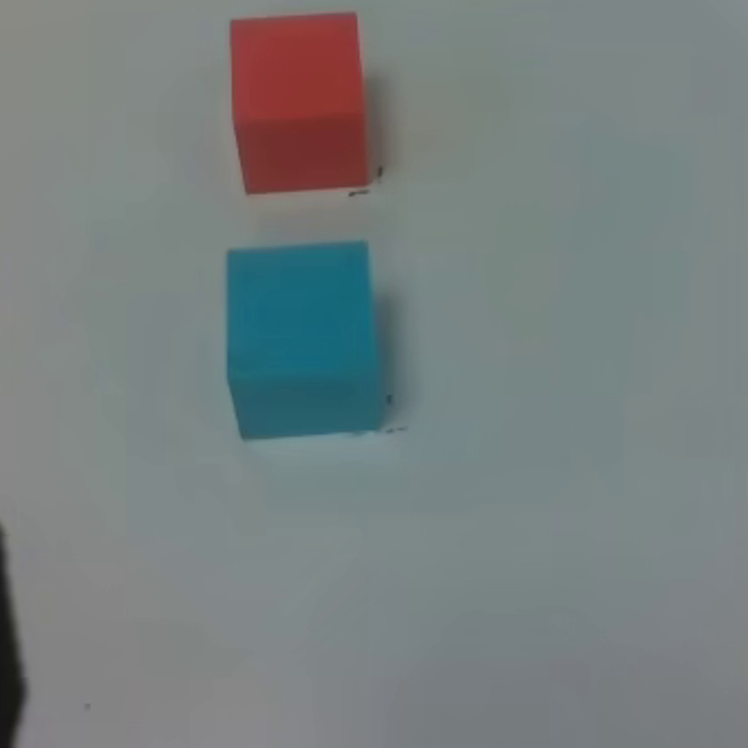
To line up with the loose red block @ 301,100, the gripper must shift left.
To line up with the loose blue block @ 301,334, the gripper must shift left.
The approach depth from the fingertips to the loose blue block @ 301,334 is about 22.1 cm.
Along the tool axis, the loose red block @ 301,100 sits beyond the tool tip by 28.8 cm.
